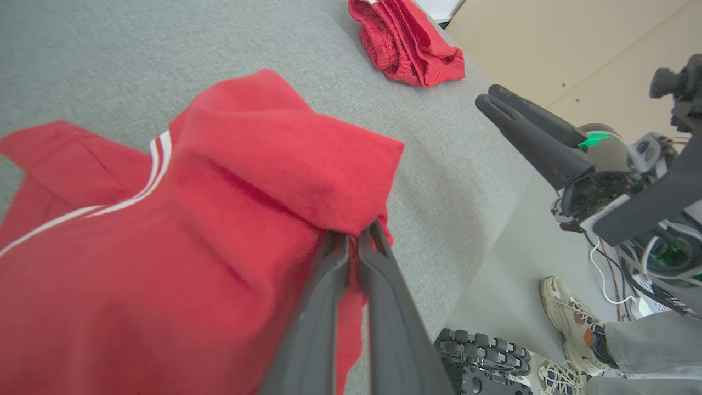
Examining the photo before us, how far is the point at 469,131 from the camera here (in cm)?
33.9

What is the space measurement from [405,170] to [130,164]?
20.7 centimetres

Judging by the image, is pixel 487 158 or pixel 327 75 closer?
pixel 327 75

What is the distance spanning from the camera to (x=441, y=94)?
1.147 feet

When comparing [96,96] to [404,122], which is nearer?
[96,96]

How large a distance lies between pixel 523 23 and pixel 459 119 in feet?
3.195

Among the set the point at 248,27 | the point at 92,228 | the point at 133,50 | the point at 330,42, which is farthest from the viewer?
the point at 330,42

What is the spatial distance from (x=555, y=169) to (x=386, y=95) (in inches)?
7.21

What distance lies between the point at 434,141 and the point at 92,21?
315 mm

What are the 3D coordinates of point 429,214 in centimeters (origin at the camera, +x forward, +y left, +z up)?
(24.7, -7.4, -2.3)

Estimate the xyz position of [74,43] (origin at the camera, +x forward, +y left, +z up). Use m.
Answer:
(0.174, 0.190, 0.101)

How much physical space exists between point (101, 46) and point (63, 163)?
0.365ft

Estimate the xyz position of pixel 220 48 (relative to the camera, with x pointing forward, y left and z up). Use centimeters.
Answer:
(22.3, 10.8, 12.0)

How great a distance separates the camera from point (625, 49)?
789 mm

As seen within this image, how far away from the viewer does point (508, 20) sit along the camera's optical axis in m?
1.004

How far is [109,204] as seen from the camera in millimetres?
130

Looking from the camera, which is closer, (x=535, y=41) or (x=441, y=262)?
(x=441, y=262)

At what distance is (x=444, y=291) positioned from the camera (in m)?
0.219

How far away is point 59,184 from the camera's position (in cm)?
12.3

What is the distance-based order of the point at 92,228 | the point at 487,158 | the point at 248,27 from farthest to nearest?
1. the point at 487,158
2. the point at 248,27
3. the point at 92,228

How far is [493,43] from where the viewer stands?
106.9 cm

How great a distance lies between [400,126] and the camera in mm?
279

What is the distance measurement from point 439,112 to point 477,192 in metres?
0.107
